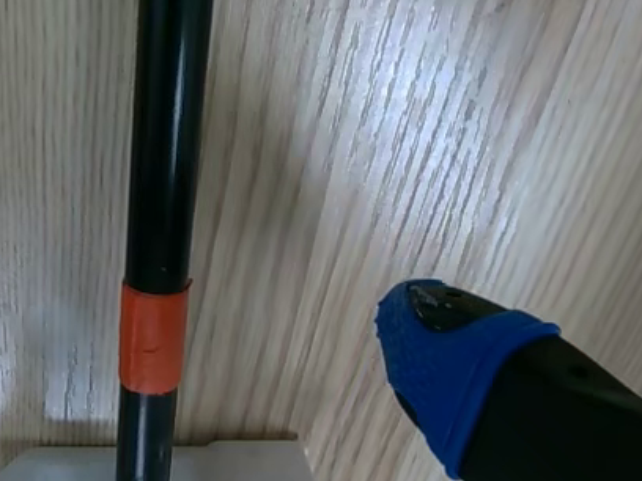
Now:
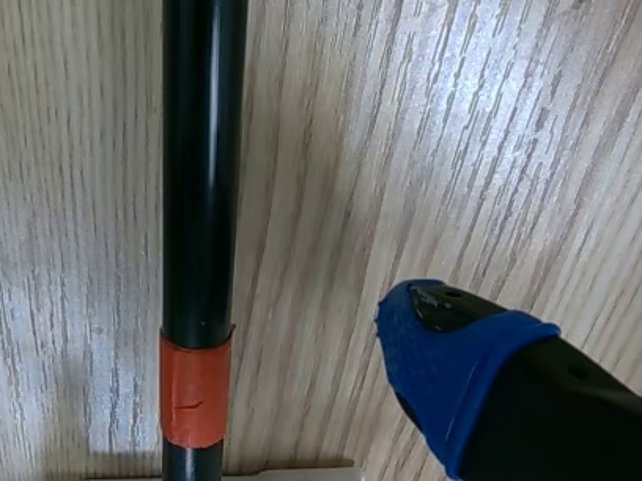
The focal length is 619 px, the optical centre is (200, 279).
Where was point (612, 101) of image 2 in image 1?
[530, 97]
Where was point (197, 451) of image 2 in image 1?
[152, 400]
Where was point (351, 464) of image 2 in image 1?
[296, 437]
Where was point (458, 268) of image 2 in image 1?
[396, 246]
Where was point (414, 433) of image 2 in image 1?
[354, 409]
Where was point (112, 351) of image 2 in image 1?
[72, 314]
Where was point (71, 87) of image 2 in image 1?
[48, 51]
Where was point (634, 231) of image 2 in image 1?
[550, 219]
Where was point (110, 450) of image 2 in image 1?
[65, 417]
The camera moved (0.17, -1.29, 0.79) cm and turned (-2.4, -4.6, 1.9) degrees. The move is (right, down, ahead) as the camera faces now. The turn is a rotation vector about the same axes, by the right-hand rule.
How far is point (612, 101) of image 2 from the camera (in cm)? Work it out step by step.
Same point in image 1: (530, 97)
Lens distortion: too large to triangulate
Estimated depth ≈ 11.1 cm
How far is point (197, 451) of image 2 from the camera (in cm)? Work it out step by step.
Same point in image 1: (152, 400)
Lens distortion: small
With the camera's turn undone = (152, 400) rotated by (2.4, 4.6, -1.9) degrees = (206, 374)
Parallax in y = 374 − 451 = -77 px
Pixels from centre = 374 − 279 = 95 px
Depth = (focal length × move down − pixels from centre × move ahead) ÷ parallax = (619 × (-1.29) − 95 × 0.79) ÷ (-77) = (-798.51 − 75.05) ÷ (-77) = -873.56 ÷ (-77) = 11.3 cm
